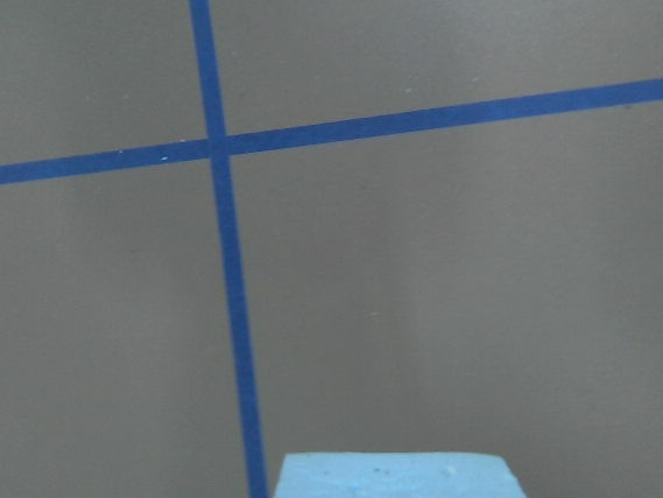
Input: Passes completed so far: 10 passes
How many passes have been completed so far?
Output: So far, 10 passes have been completed.
Input: Can you tell how far pixel (653, 360) is from the camera? Report lengths in mm. Answer in JSON.
Output: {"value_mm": 246}
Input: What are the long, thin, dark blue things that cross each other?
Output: Lines, probably tape
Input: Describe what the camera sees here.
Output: The view shows a plain grey-brown surface crossed by two dark blue lines, with a few small light specks scattered on it. A pale blue object with a flat top edge pokes into view from the bottom. Nothing else is resting on the surface.
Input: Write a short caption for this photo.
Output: Crossing blue lines on a grey surface
